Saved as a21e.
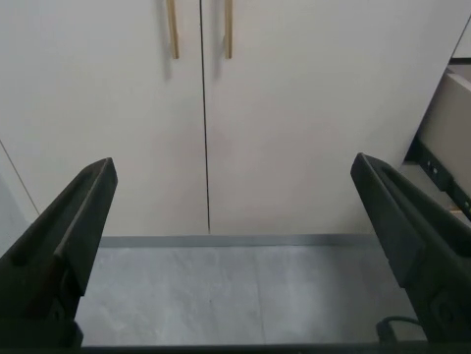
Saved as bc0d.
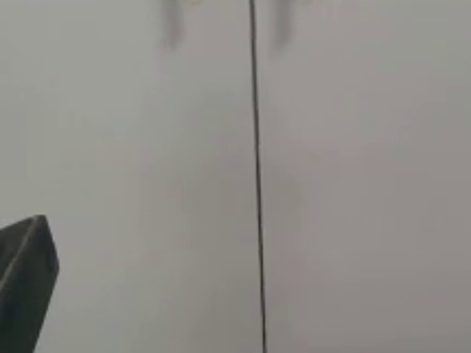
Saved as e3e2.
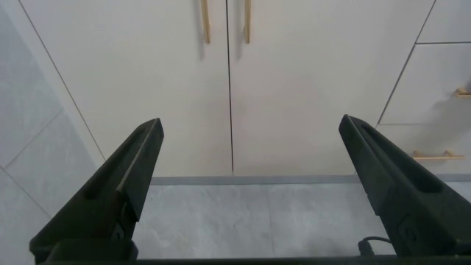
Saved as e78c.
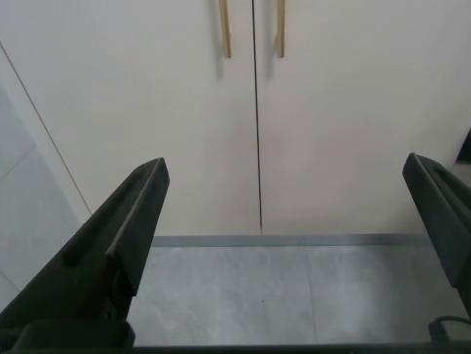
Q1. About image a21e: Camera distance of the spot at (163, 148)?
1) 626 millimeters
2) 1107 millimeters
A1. 1)

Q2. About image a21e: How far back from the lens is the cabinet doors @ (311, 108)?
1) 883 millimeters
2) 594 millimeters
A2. 2)

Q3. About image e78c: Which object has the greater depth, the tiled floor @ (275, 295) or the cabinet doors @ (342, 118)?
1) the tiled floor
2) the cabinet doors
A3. 1)

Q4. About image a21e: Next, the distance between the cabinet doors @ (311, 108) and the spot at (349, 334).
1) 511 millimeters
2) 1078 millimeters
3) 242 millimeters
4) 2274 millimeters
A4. 1)

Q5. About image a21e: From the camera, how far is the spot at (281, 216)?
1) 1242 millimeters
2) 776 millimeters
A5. 2)

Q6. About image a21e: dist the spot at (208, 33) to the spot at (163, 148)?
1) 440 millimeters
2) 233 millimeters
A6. 2)

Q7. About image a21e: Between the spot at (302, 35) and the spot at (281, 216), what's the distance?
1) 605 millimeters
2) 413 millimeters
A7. 2)

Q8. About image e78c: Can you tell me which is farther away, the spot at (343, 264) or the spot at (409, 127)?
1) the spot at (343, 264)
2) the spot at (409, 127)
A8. 1)

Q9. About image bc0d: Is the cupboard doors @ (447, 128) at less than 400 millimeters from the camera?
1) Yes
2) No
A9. 2)

